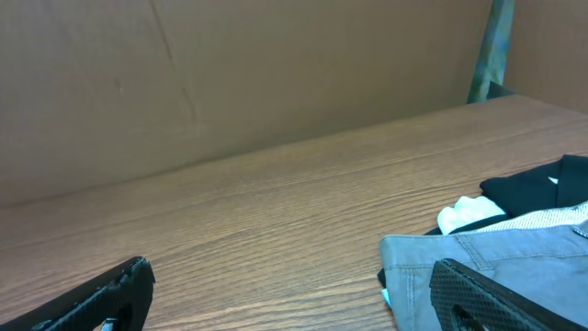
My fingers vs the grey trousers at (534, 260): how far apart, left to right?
It comes to 206 millimetres right.
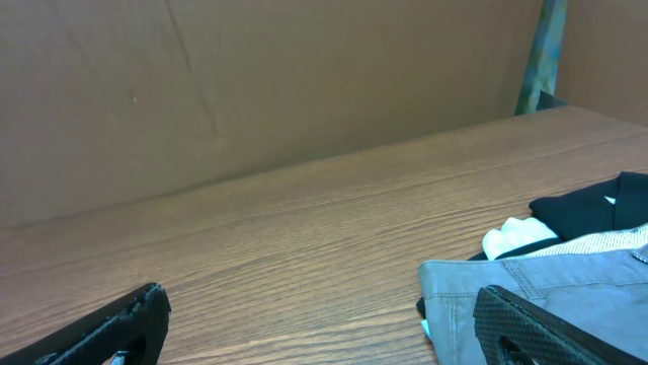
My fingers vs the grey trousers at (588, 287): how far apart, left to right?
It comes to 207 millimetres right.
